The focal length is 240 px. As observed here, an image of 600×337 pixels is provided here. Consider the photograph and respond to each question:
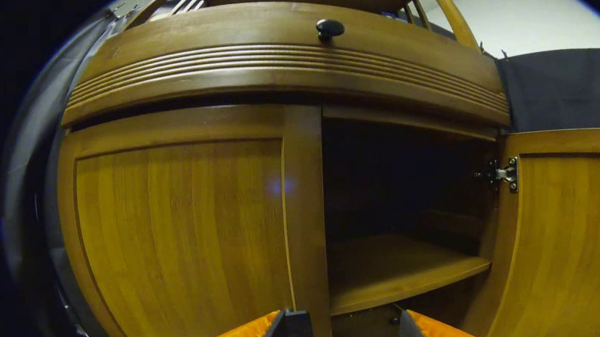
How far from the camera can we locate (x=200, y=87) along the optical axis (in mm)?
162

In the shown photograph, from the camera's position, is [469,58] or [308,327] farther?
[469,58]

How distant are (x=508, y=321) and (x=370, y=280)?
0.23 m

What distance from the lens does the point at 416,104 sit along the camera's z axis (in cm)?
20.0

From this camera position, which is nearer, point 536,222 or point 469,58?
point 536,222

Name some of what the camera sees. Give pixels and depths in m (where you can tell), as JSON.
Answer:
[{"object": "metal hinge", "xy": [504, 173], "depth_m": 0.215}, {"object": "small black knob", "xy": [329, 29]}, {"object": "shoe cabinet", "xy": [286, 66], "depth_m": 0.176}, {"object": "wooden shelf", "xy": [396, 267], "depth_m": 0.266}]

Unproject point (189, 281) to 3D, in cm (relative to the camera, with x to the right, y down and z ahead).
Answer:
(-9.5, 9.5, 15.4)

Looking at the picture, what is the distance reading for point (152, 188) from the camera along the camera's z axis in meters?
0.15

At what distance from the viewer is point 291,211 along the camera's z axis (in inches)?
6.92

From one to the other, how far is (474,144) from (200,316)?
0.42 metres

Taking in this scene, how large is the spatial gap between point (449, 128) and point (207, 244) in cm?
26.4

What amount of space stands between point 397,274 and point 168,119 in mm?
304

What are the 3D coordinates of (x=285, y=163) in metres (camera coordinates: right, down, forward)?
(-0.011, -0.005, 0.177)

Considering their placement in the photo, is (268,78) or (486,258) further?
(486,258)

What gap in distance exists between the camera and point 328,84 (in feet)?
0.59

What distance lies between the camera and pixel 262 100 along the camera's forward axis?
0.18m

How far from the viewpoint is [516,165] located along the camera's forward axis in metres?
0.20

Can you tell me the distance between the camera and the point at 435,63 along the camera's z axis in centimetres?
20.9
